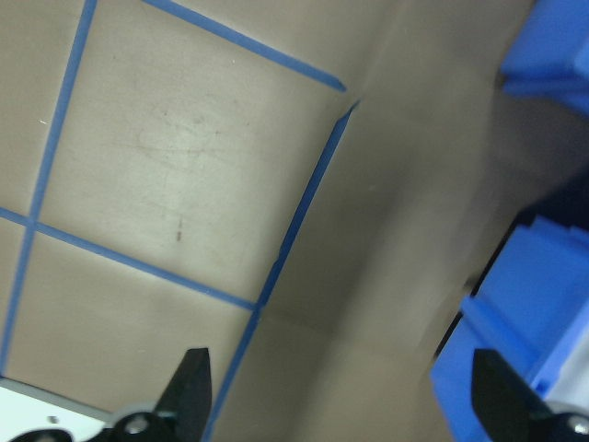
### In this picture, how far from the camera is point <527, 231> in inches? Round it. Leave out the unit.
15

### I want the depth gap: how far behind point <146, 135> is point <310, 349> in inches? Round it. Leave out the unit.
2

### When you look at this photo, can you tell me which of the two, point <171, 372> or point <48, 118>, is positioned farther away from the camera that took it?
point <171, 372>

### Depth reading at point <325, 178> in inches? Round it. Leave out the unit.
16

